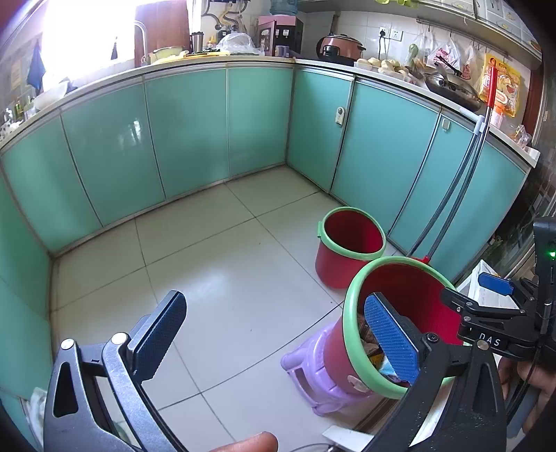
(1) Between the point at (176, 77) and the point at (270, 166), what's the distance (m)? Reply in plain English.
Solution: I'd say 0.869 meters.
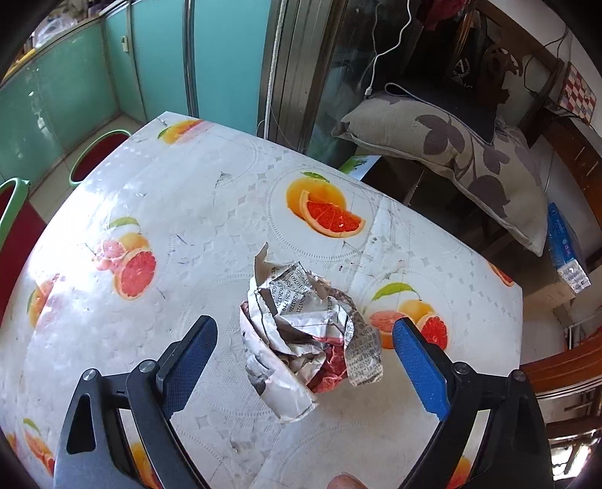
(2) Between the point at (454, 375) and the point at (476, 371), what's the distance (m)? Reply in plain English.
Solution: I'd say 0.147 meters.
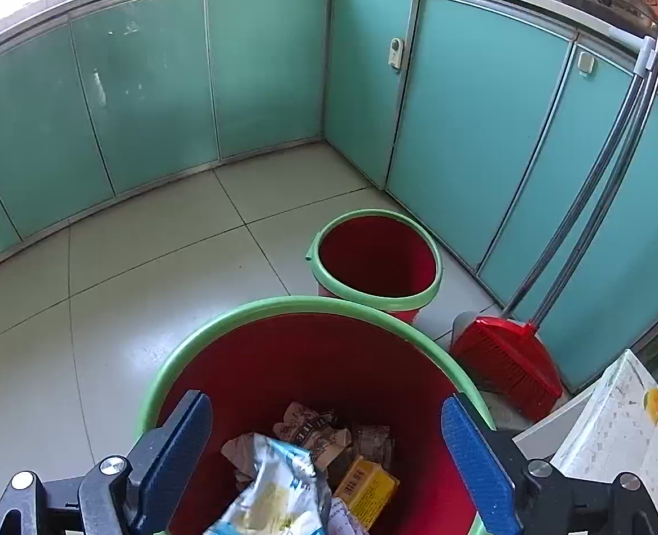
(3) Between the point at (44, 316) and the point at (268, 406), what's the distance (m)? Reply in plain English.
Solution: I'd say 0.869 meters.
